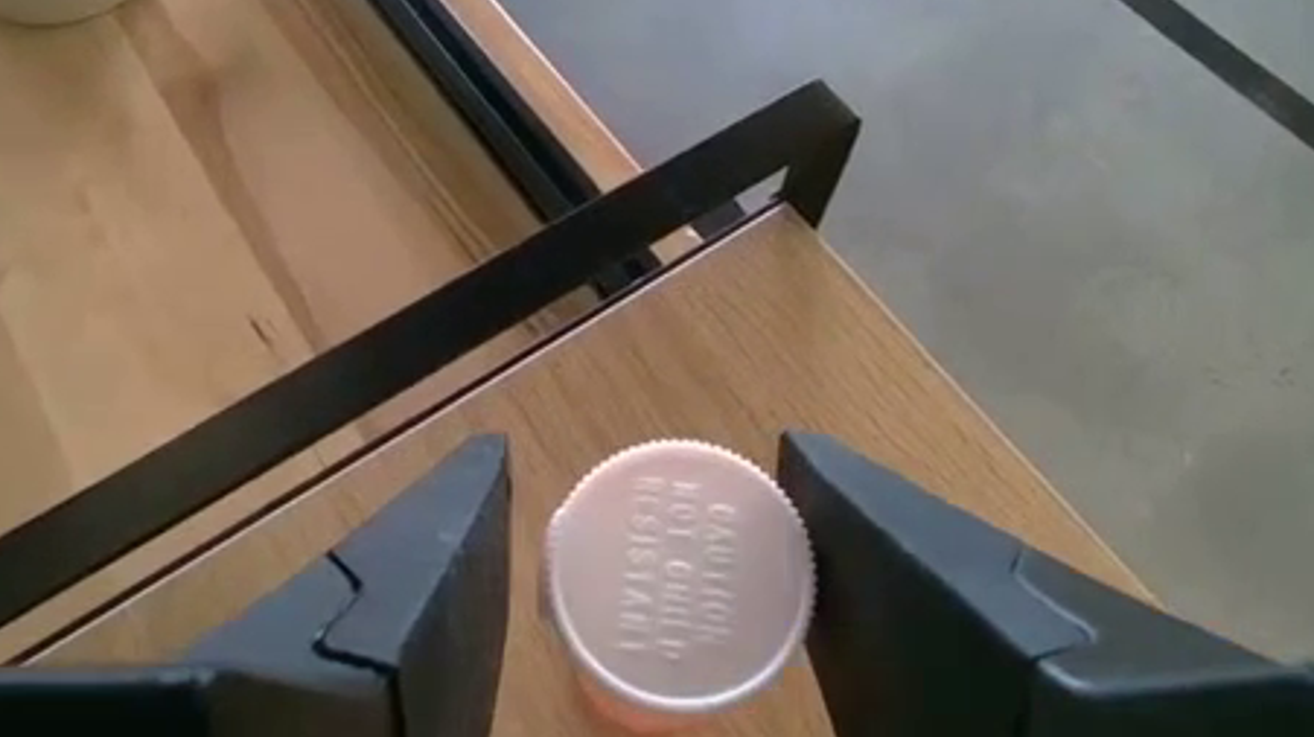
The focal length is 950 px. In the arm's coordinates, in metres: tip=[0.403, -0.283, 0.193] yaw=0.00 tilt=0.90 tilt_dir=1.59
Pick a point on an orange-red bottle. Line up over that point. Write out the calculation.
Orange-red bottle: at (680, 575)
Where the gripper would land: (662, 468)
Error right in the picture: about 0.000 m
Error up in the picture: about -0.017 m
Picture right, in the arm's axes = (cos(yaw), sin(yaw)) = (cos(0.00), sin(0.00)) = (1.000, 0.000)
Picture up, in the arm's axes = (-sin(yaw), cos(yaw)) = (0.000, 1.000)
Move = error right * picture right + error up * picture up = 0.000 * (1.000, 0.000) + (-0.017) * (0.000, 1.000) = (0.000, -0.017) m
New position = tip + move = (0.403, -0.283) + (0.000, -0.017) = (0.403, -0.300) m
Length of the move = sqrt(0.000^2 + (-0.017)^2) = 0.017 m
Lined up already (within 0.02 m)? 0.017 < 0.02, so yes
